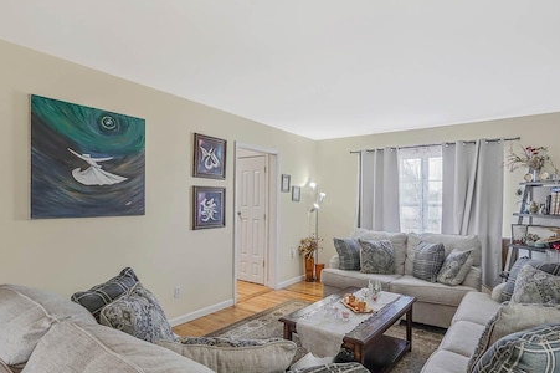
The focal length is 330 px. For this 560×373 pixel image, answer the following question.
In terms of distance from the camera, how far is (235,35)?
2.13 meters

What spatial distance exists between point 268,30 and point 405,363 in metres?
2.63

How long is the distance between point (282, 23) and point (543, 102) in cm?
316

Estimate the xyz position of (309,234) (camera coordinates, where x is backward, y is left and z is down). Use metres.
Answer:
(-5.54, -0.50, 0.81)

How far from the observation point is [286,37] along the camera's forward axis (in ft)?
7.10

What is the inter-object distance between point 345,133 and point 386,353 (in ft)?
11.1

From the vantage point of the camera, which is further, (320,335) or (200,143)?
(200,143)

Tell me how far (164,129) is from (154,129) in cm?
11

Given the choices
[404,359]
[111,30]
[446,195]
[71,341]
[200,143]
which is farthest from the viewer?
[446,195]

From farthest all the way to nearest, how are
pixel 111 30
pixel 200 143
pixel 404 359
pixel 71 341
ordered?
1. pixel 200 143
2. pixel 404 359
3. pixel 111 30
4. pixel 71 341

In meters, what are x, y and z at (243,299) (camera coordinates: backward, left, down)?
(-4.26, 0.47, 1.48)

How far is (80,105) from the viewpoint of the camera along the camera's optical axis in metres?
2.59

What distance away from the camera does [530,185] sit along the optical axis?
3773mm

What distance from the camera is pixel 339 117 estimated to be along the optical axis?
4.19m

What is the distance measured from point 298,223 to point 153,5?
3916mm

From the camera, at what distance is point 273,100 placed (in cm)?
347

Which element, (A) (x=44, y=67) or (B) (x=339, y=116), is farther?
(B) (x=339, y=116)

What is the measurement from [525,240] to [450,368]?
2.50 m

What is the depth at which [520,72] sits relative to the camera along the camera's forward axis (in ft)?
8.94

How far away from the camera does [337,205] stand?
549cm

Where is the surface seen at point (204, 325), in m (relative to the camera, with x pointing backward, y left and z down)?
(-3.34, 0.78, 1.43)

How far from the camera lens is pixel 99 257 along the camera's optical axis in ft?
8.86

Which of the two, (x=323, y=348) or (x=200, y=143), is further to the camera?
(x=200, y=143)
